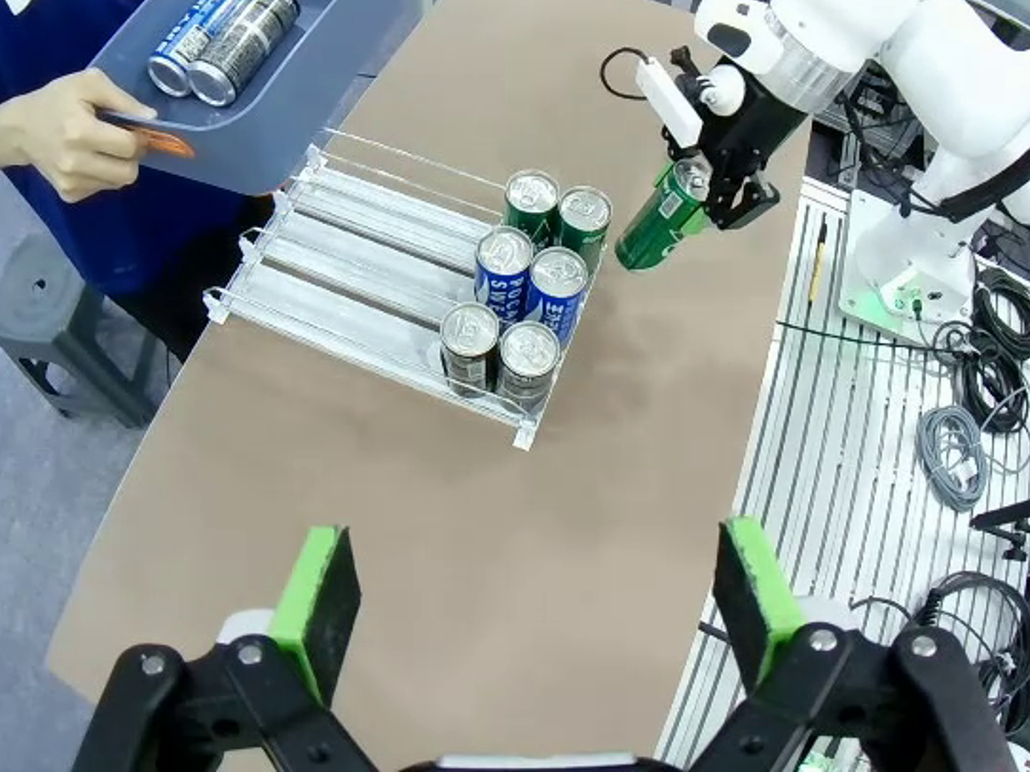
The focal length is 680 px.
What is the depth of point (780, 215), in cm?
83.9
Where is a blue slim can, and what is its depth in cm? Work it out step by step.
Location: (558, 270)
Opposite edges: (530, 287), (581, 302)
Apparent size = sqrt((581 - 530)^2 + (302 - 287)^2) = 53 px
True size: about 5.0 cm
Distance from the camera = focal length * true size / apparent size = 680 * 5.0 / 53 = 64.2 cm
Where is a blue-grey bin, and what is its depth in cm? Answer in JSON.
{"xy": [241, 147], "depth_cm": 45.0}
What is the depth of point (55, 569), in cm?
129.4
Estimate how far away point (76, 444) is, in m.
1.442
